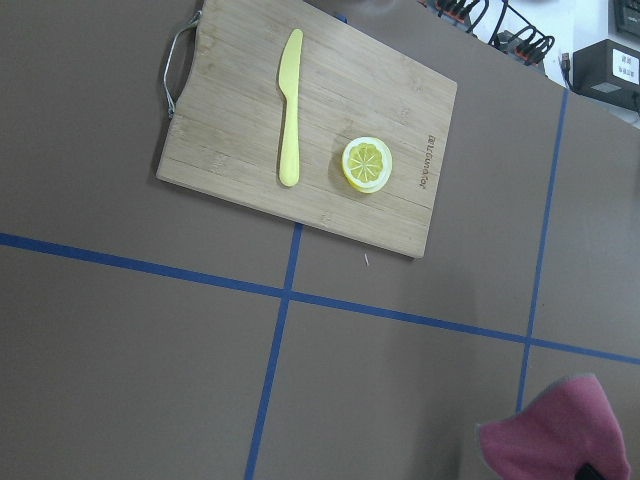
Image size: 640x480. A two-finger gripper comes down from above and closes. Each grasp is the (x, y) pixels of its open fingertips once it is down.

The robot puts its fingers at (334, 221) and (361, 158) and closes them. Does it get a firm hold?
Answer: No

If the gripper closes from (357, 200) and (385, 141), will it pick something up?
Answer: Yes

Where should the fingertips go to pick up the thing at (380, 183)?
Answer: [[352, 131], [372, 200]]

